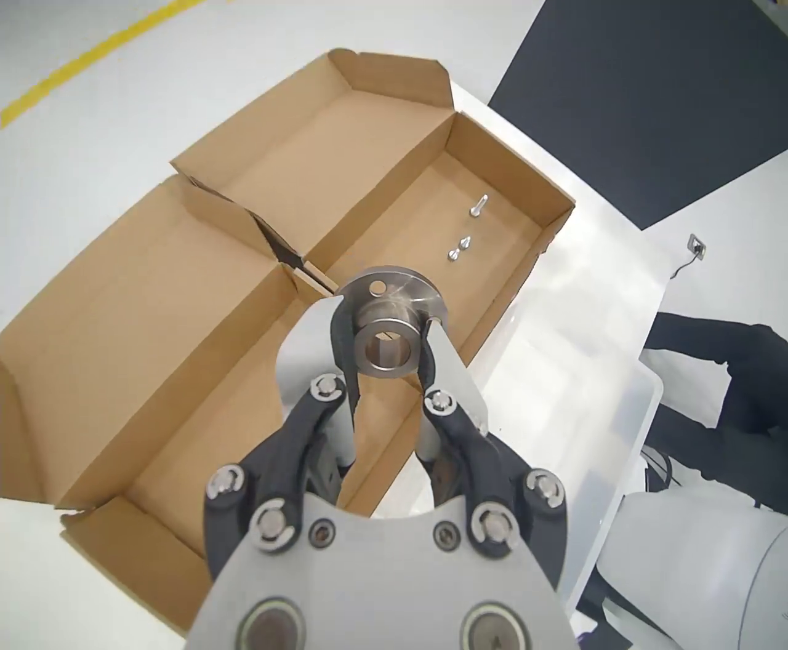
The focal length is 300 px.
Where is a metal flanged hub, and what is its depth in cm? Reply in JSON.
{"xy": [392, 301], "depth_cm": 12.5}
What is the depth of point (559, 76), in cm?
83.8
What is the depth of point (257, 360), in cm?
34.9
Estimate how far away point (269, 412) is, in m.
0.338
